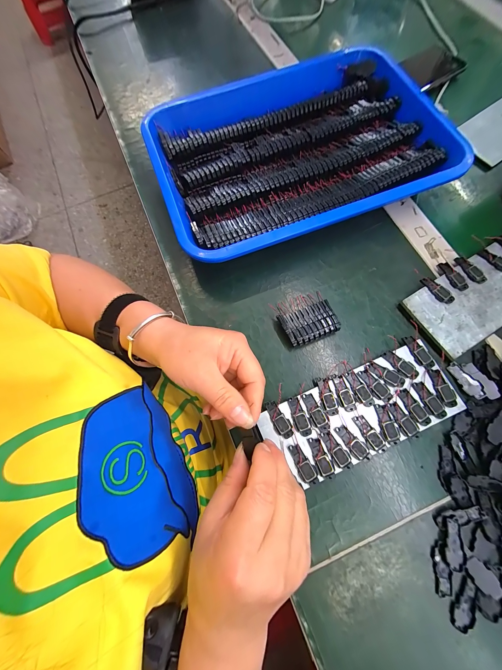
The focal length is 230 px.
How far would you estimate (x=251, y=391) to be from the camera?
189 millimetres

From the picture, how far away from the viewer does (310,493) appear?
0.709 feet

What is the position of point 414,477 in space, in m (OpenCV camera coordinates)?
(0.157, 0.137, 0.217)

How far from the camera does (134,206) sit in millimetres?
1375

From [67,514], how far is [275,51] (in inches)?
27.58

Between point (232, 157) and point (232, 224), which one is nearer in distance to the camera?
point (232, 224)

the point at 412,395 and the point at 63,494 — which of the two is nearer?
the point at 63,494

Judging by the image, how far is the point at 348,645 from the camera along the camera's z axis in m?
0.18

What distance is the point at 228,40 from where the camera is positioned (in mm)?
455

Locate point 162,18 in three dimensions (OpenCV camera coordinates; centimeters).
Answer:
(-18.2, -65.0, 49.1)

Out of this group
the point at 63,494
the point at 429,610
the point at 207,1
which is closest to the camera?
the point at 63,494

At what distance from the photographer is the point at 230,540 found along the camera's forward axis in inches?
5.21

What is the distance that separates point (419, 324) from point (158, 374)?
0.996 feet

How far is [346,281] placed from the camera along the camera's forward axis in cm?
28.2

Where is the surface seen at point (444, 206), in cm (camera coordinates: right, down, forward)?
(26.4, -17.4, 31.5)

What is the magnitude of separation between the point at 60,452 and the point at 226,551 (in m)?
0.13

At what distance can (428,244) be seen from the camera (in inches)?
11.46

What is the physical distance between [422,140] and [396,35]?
33.3cm

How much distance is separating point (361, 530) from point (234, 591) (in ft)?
0.48

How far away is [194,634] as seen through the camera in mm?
145

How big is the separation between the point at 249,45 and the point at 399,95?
0.31m

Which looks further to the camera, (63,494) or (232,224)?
(232,224)

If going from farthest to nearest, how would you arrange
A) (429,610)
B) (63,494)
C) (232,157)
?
(232,157) → (429,610) → (63,494)
